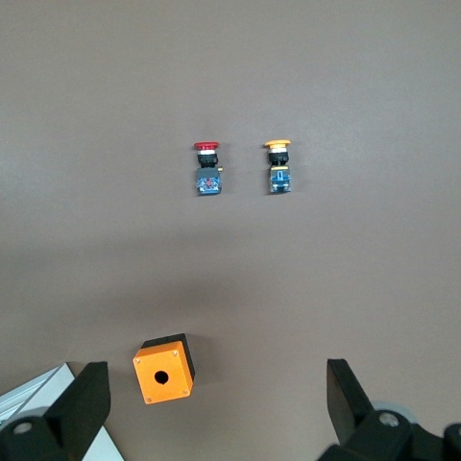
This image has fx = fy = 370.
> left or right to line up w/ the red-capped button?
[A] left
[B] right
[A] left
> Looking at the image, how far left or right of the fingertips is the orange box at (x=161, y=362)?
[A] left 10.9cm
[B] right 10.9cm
[A] left 10.9cm
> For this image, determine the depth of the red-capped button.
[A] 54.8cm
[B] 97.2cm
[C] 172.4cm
[A] 54.8cm
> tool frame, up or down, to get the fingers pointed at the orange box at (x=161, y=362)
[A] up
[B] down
[B] down
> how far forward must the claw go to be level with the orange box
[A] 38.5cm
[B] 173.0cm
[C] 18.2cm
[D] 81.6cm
[A] 38.5cm
